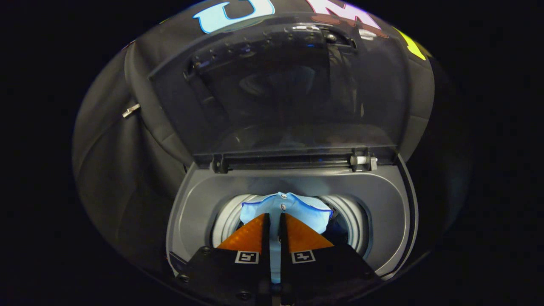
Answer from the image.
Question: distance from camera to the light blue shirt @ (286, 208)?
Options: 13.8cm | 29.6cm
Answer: 13.8cm

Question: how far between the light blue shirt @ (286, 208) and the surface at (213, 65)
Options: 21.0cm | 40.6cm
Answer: 21.0cm

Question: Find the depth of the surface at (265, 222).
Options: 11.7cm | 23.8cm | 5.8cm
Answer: 11.7cm

